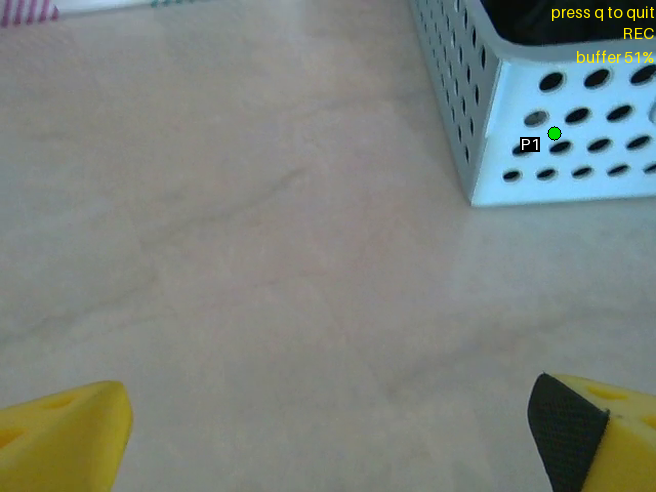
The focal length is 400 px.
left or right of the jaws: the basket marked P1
right
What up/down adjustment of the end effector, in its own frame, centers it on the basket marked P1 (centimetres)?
4.4 centimetres up
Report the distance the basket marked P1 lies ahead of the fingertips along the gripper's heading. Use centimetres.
8.8 centimetres
